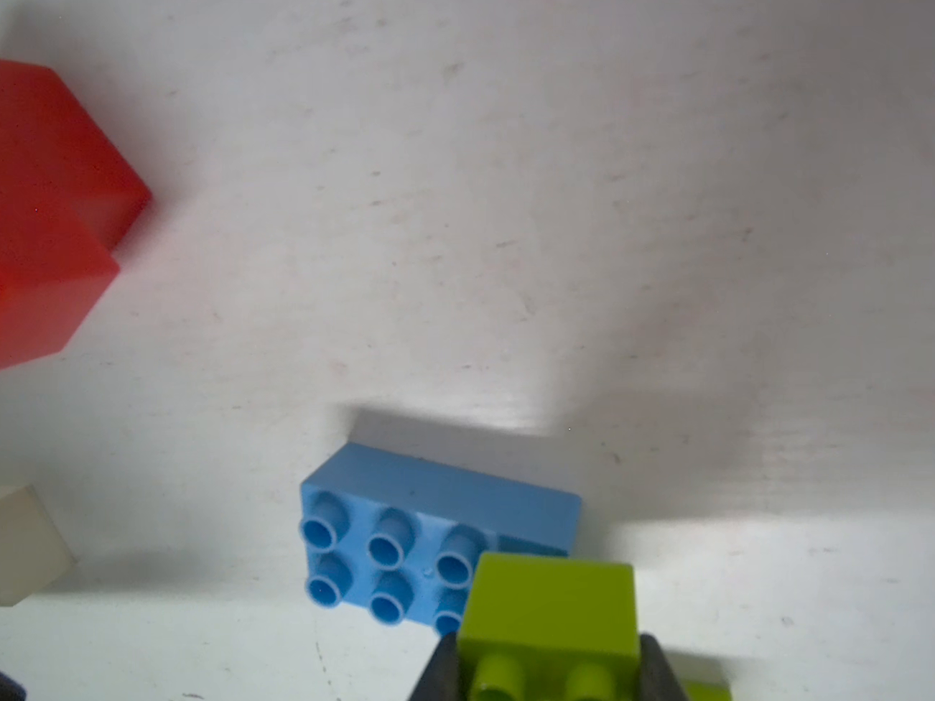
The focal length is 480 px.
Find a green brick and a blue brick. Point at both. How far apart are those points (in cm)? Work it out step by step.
Green brick: pixel (549, 628), depth ≈ 8.1 cm
Blue brick: pixel (400, 518), depth ≈ 10.4 cm
Gap across the image ≈ 3.4 cm
Depth gap = 10.4 − 8.1 = 2.3 cm
Distance = √(gap across the image² + depth gap²) = √(3.4² + 2.3²) = 4.1 cm
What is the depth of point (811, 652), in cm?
12.2
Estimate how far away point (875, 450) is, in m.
0.100
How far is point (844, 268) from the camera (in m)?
0.088
